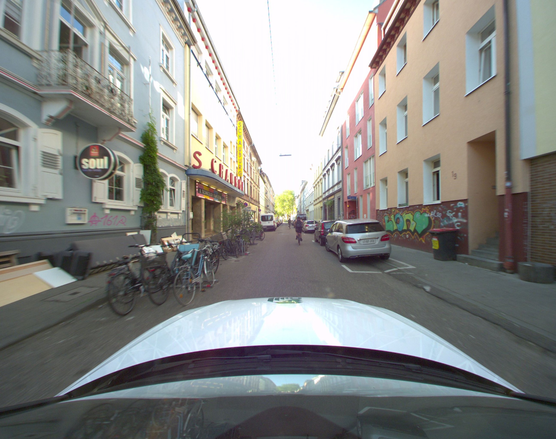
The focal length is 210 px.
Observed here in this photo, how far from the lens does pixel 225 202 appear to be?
19885 mm

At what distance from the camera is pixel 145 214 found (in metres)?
8.81

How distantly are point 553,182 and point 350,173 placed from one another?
48.7 ft

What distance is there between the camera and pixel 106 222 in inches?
273

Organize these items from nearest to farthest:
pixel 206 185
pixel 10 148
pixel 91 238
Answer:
pixel 10 148 → pixel 91 238 → pixel 206 185

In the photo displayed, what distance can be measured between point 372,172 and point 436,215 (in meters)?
7.15

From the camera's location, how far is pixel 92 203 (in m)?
6.43

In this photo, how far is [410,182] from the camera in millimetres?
9555

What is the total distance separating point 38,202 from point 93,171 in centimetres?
145

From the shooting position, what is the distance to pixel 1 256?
4285mm

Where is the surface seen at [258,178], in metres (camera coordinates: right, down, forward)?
(-5.03, -8.70, 45.48)

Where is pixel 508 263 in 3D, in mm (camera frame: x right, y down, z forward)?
(5681, 1135, 5226)

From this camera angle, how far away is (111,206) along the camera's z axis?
6963 millimetres

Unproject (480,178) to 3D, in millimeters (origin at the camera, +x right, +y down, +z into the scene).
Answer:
(6302, -1249, 6593)

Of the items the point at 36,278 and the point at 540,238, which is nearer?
the point at 36,278

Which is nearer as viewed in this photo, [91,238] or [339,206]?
[91,238]

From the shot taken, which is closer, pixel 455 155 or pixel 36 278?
pixel 36 278

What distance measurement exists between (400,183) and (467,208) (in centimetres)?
436

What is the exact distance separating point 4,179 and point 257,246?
9.46 metres

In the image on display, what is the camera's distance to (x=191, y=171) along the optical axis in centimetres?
1240

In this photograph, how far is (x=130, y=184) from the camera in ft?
26.3

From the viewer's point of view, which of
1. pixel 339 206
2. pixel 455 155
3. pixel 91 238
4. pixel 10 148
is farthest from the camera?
pixel 339 206

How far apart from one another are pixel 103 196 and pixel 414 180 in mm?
11977
